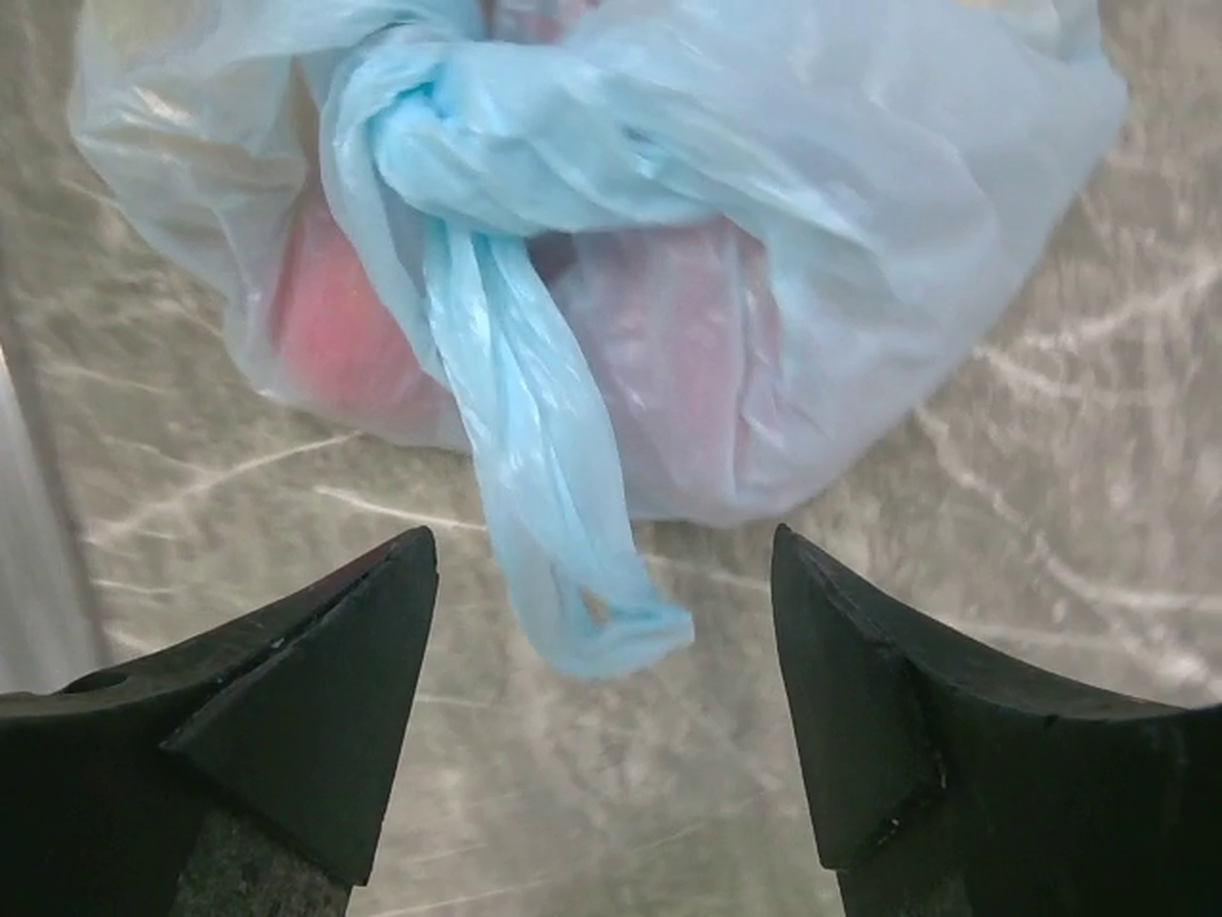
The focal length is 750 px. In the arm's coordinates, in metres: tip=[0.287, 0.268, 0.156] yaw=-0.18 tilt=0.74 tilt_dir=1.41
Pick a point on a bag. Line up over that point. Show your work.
Bag: at (646, 253)
Going straight down, the gripper lands at: (604, 525)
Gap right in the image ≈ 0.009 m
Gap up in the image ≈ 0.060 m
Image right, in the arm's axes = (cos(yaw), sin(yaw)) = (cos(-0.18), sin(-0.18)) = (0.984, -0.179)
Image up, in the arm's axes = (-sin(yaw), cos(yaw)) = (0.179, 0.984)
Move = gap right * image right + gap up * image up = 0.009 * (0.984, -0.179) + 0.060 * (0.179, 0.984) = (0.020, 0.057) m
New position = tip + move = (0.287, 0.268) + (0.020, 0.057) = (0.307, 0.325) m
Distance to move = sqrt(0.020^2 + 0.057^2) = 0.060 m
Lined up to begin with (within 0.02 m)? 0.060 >= 0.02, so no
